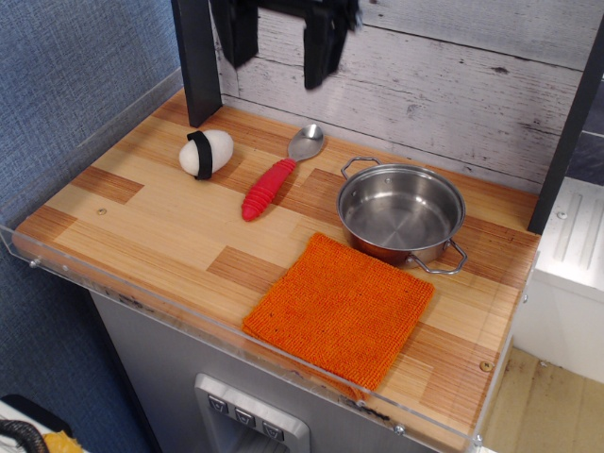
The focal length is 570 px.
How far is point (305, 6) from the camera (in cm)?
31.7
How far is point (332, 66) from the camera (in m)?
0.349
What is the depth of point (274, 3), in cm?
32.6
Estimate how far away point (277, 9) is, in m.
0.327
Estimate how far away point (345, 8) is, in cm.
30.8
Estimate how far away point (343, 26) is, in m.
0.313
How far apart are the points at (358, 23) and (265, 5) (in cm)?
5.6
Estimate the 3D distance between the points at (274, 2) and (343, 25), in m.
0.044
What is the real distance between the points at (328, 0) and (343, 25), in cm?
1.6
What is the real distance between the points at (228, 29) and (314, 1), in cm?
5.7
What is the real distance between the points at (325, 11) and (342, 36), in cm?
3.3
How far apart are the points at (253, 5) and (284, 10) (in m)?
0.021
